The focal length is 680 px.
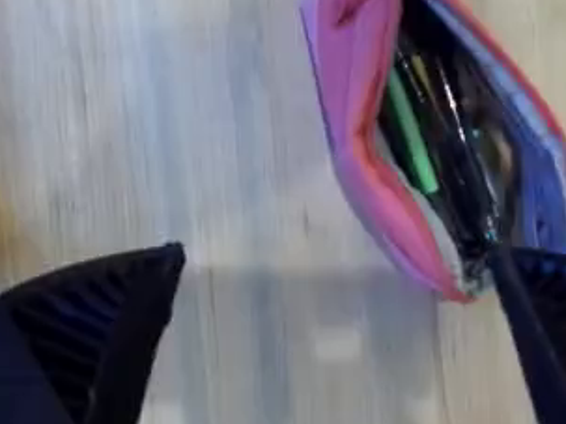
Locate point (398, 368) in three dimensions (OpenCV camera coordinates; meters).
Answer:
(0.075, 0.102, 0.440)

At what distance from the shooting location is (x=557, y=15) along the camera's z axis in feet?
1.456

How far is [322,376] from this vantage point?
0.437 metres

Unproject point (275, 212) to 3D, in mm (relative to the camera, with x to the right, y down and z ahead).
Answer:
(-4, 0, 433)

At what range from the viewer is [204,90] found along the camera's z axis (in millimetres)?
429

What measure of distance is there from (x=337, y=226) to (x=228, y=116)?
0.097m

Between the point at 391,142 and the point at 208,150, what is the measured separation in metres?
0.114

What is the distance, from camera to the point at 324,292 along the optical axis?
0.436m

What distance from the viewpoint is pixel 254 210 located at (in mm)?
432

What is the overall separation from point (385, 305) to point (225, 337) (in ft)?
0.341

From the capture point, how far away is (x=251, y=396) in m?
0.434

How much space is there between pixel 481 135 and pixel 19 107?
27.8cm

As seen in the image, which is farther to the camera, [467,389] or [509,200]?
[467,389]

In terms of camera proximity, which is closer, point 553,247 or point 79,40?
point 553,247

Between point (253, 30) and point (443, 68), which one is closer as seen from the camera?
point (443, 68)

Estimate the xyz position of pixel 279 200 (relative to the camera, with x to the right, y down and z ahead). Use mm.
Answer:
(-2, -7, 433)

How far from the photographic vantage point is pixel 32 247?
425mm

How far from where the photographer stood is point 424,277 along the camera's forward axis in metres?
0.375

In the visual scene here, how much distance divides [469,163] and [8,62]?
0.284m

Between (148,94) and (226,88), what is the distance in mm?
48

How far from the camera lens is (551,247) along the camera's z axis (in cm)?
39.1
